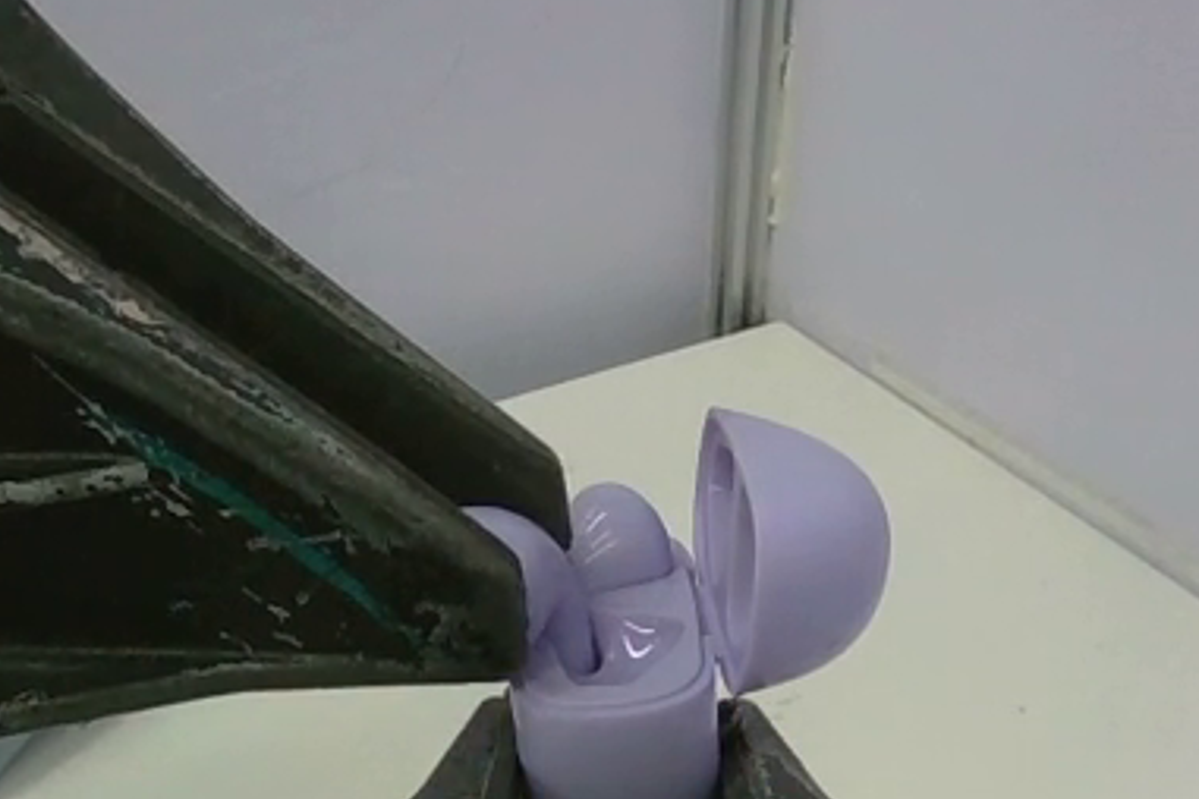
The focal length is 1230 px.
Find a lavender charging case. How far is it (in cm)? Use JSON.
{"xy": [634, 624], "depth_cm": 12.2}
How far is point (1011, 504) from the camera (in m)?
0.733
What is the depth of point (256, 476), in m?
0.102
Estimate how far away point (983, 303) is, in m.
0.747
